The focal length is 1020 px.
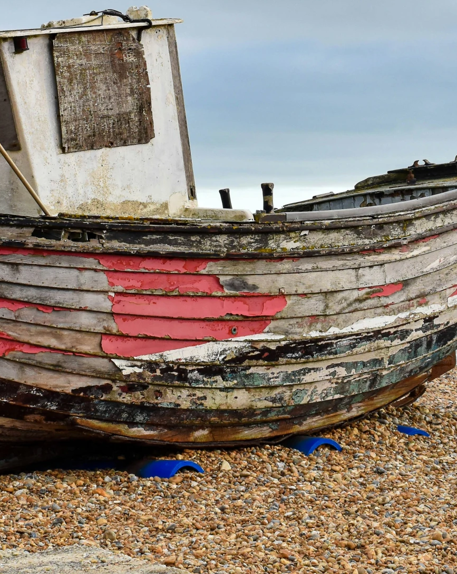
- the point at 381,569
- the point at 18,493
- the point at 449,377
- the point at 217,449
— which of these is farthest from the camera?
the point at 449,377

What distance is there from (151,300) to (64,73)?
2.06 metres

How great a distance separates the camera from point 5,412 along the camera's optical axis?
24.6ft

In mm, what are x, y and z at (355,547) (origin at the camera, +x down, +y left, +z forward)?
(1579, -761, 6409)

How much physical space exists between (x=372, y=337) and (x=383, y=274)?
0.60m

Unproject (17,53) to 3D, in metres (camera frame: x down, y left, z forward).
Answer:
(-1.84, 1.66, 7.87)

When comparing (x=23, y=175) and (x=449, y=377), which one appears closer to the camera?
(x=23, y=175)

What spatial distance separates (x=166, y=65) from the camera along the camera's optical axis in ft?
30.0

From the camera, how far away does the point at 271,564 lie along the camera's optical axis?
19.7ft

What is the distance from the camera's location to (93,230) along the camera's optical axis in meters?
7.29

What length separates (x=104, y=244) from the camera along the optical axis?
7333 millimetres

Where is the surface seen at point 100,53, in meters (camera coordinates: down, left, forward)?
(-1.97, 1.07, 8.48)

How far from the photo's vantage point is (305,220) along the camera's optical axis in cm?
852

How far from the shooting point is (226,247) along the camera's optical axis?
25.8 ft

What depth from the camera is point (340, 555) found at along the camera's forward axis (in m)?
6.21

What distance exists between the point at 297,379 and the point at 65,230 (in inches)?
102

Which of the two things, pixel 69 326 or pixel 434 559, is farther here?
pixel 69 326

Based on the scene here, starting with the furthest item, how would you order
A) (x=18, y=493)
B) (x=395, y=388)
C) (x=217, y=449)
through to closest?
(x=395, y=388)
(x=217, y=449)
(x=18, y=493)

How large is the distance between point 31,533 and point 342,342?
3.51 m

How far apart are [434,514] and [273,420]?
190 centimetres

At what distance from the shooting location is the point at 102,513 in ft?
22.7

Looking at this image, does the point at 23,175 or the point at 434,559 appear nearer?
the point at 434,559

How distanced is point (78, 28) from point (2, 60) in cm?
75
